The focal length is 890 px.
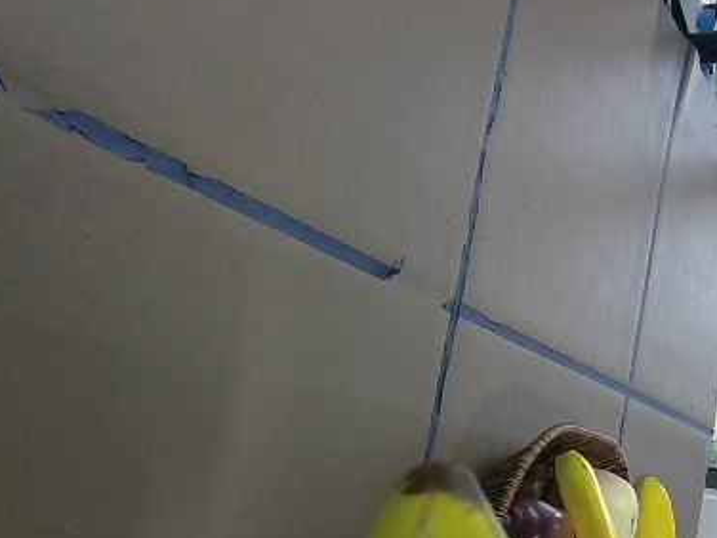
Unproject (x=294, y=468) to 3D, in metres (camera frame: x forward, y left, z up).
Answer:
(0.485, 0.035, -0.111)

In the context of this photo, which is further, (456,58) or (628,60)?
(628,60)

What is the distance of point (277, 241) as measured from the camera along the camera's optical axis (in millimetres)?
464

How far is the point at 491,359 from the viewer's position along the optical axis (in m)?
0.67

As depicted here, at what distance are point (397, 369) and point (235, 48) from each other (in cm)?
23.0

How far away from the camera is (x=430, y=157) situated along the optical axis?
23.01 inches

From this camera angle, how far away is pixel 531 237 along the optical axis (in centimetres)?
71.7

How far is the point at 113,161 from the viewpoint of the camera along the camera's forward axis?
37.7cm

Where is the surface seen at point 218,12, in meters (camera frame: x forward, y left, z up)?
(0.423, 0.065, 0.119)

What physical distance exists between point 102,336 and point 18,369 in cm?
4.2

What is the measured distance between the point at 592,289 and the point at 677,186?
273mm

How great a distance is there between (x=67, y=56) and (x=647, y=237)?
2.409 feet

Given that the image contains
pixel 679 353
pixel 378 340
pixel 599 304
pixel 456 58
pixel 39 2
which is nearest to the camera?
pixel 39 2

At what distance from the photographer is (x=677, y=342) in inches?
42.47

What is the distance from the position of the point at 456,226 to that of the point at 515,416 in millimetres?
187

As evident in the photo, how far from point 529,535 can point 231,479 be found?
0.27 m

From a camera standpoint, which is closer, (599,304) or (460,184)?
(460,184)

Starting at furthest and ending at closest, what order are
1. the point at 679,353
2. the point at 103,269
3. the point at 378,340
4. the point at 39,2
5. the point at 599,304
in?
the point at 679,353
the point at 599,304
the point at 378,340
the point at 103,269
the point at 39,2

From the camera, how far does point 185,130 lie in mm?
409

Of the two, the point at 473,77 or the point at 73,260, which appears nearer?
the point at 73,260

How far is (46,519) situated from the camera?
1.163 ft

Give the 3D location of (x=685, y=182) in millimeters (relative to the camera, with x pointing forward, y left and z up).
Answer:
(1053, -383, 101)

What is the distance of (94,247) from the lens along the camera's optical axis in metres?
0.37
